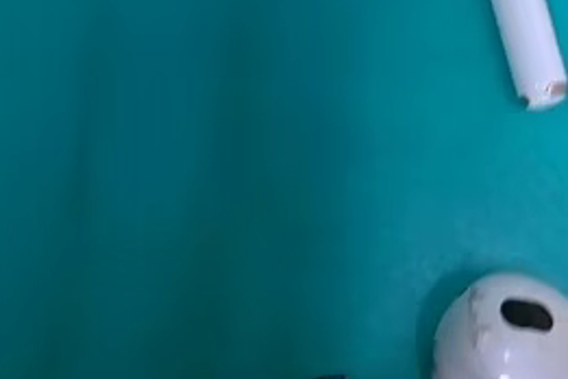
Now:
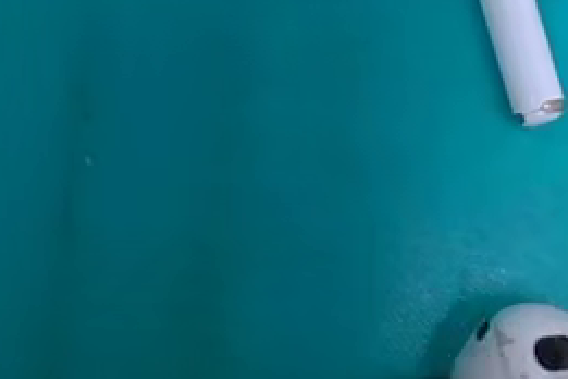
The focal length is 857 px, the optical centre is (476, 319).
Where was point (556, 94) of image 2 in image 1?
[559, 77]
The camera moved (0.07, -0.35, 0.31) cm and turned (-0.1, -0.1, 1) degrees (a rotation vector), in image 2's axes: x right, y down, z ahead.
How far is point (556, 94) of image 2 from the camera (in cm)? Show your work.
Match in image 1: (559, 77)
Lens distortion: small
With the camera's turn undone = (559, 77) rotated by (0.1, 0.1, -1) degrees = (556, 74)
Disparity in y = 74 − 94 = -20 px
Pixels from centre = 74 − 319 = -245 px
Depth = (focal length × move down − pixels from centre × move ahead) / disparity = (857 × (-0.35) − (-245) × 0.31) / (-20) = (-299.95 − (-75.95)) / (-20) = -224 / (-20) = 11.2 cm
